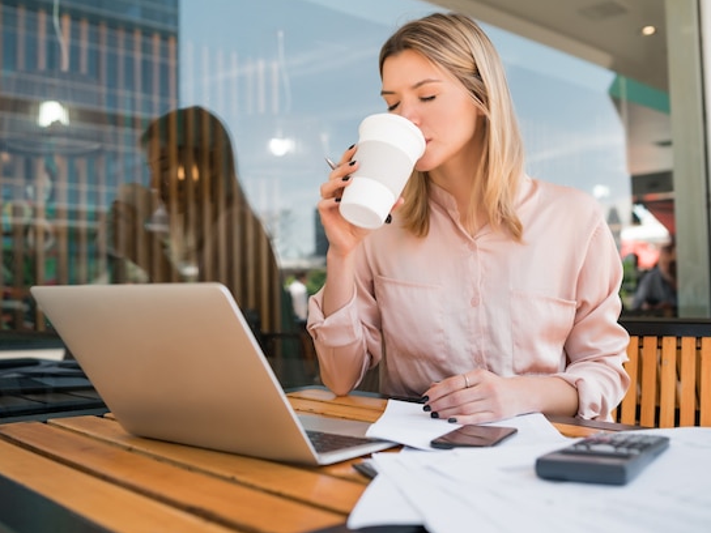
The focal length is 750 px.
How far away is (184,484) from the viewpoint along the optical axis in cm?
61

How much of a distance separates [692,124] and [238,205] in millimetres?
2204

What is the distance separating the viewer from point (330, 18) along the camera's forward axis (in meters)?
3.07

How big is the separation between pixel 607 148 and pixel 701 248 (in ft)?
3.39

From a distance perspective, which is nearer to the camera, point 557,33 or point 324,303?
point 324,303

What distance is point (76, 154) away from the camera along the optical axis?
6.87ft

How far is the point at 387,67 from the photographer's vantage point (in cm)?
129

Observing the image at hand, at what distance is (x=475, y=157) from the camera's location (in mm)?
1400

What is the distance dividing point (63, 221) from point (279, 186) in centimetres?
104

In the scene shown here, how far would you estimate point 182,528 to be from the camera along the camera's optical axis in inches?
19.3

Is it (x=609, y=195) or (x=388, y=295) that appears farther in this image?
(x=609, y=195)

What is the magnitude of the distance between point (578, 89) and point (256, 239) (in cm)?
231

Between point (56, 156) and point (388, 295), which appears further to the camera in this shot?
point (56, 156)

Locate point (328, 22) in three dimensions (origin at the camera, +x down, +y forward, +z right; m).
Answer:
(-1.00, 3.06, -0.11)

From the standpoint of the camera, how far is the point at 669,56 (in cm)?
359

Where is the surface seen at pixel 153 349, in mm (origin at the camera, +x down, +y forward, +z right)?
(78, 698, -189)

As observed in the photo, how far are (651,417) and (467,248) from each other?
469mm

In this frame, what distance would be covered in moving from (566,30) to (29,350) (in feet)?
10.6

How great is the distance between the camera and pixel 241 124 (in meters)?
2.74

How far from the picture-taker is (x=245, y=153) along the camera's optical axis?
2.78 m

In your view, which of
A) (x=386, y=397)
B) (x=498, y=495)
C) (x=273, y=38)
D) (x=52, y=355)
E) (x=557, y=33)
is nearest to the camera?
(x=498, y=495)

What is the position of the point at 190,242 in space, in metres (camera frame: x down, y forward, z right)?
(-0.08, 2.54, -0.56)

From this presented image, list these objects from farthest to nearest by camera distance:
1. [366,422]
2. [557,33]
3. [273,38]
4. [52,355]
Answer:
[557,33] > [273,38] > [52,355] > [366,422]
